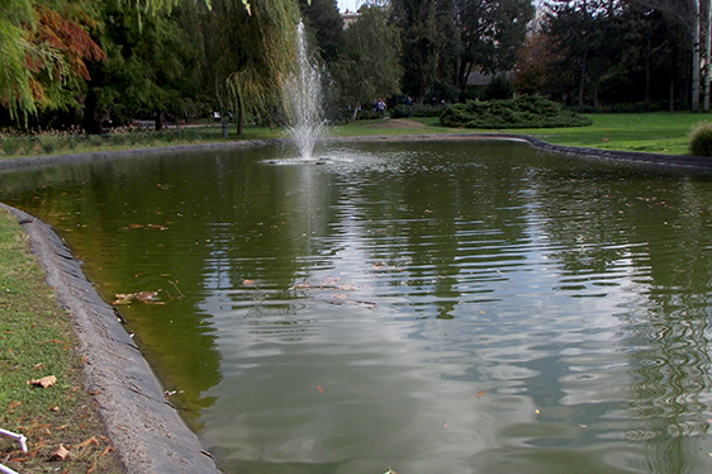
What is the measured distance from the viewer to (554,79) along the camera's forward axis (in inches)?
2408

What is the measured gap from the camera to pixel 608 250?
27.4ft

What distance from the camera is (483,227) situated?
10102 millimetres

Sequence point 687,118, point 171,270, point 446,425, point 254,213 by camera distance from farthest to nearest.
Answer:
point 687,118 → point 254,213 → point 171,270 → point 446,425

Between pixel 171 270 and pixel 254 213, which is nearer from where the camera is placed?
pixel 171 270

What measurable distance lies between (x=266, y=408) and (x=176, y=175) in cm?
1676

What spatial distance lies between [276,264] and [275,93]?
28006 millimetres

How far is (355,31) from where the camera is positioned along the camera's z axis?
48.0 metres

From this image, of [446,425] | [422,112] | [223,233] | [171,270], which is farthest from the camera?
[422,112]

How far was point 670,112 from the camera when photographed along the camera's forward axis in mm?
50582

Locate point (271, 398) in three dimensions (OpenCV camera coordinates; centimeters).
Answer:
(-59, 114, 439)

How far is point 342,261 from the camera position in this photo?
8.21 meters

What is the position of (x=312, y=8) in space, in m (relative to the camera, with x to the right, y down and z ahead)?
(-4.49, -23.60, 64.86)

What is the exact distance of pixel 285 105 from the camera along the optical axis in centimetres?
3544

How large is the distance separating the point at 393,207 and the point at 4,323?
838 centimetres

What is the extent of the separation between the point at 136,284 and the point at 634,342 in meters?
5.45

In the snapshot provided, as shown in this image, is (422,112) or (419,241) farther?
(422,112)

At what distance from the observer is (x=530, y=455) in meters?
3.55

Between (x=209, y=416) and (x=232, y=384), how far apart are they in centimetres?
47

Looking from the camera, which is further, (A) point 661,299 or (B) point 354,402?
(A) point 661,299

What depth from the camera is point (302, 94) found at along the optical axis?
36963 mm

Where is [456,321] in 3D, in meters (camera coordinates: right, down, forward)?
(0.94, 0.79, 5.78)

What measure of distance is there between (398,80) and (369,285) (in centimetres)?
4767
